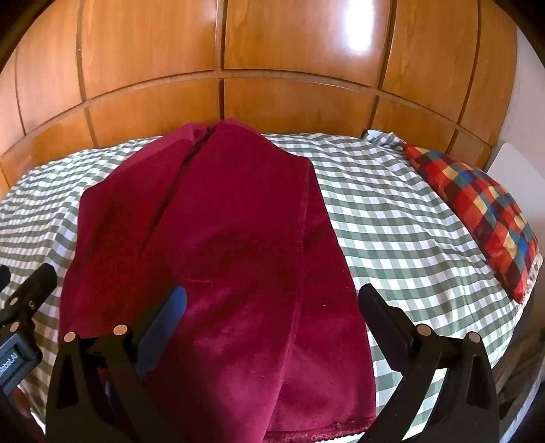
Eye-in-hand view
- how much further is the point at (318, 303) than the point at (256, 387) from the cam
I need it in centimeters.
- 6.0 centimetres
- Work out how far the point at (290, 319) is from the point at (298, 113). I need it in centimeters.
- 47.9 centimetres
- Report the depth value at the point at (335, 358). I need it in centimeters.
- 12.1 centimetres
